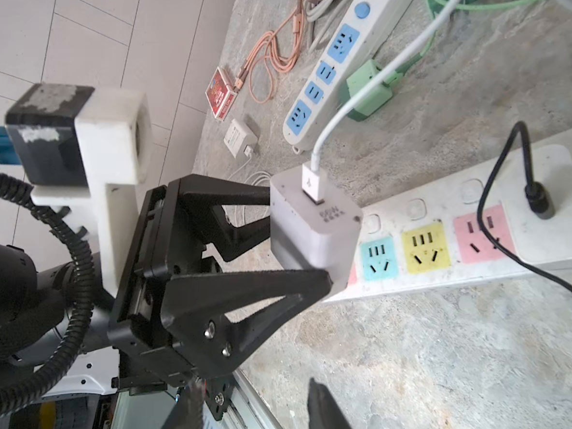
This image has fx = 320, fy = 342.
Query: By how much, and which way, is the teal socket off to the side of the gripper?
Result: Seen from the wrist camera, the teal socket is offset from the fingertips by 110 millimetres to the right.
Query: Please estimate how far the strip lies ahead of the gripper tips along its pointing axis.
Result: Along the tool axis, the strip sits beyond the tool tip by 78 millimetres.
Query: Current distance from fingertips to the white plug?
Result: The distance from the fingertips to the white plug is 78 millimetres.
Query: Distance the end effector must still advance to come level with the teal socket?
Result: The gripper's remaining advance to be level with the teal socket is 189 millimetres.
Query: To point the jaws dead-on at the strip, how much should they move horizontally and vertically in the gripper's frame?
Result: The lateral and vertical move bringing the gripper in line with the strip is 151 millimetres to the right and 17 millimetres up.
